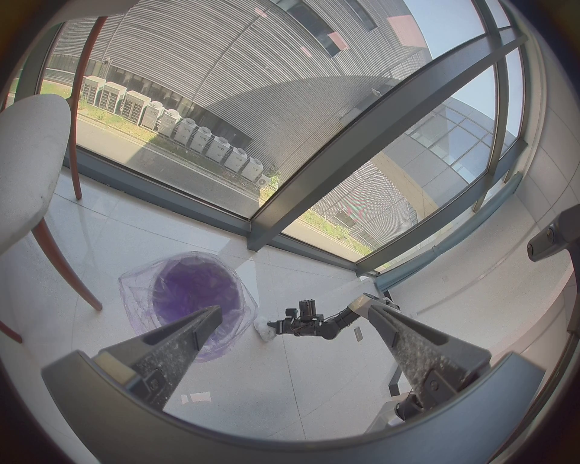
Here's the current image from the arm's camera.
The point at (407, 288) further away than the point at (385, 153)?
yes
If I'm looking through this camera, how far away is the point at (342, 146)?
It's roughly 49.9 centimeters from the lens.
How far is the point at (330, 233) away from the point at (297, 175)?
The distance is about 58.3 centimeters.
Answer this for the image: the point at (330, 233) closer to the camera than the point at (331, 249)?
yes
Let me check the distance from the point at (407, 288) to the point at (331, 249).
Just about 153.8 centimeters.
